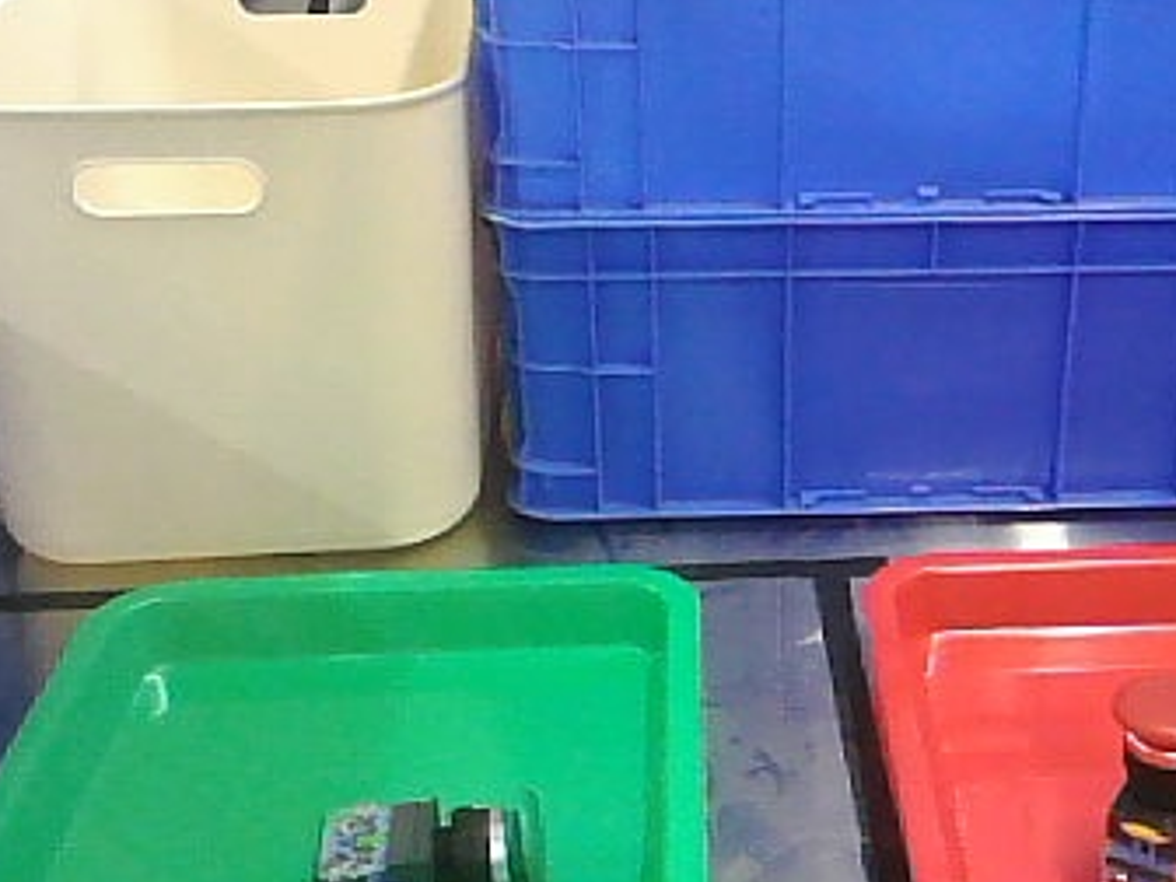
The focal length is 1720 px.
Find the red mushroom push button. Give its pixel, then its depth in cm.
(1167, 722), 59.6 cm
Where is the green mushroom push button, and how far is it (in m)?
(376, 862), 0.607 m
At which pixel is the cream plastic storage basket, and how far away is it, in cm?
(201, 229), 75.0 cm
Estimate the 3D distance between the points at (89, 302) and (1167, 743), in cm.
50.2
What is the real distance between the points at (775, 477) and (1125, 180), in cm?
22.5
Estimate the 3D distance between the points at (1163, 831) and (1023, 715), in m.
0.12
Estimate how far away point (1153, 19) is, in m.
0.78
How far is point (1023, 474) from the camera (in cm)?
87.1
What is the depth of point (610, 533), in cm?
85.9
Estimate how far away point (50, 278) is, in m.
0.76
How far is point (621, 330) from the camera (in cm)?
82.5
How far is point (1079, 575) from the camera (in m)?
0.78
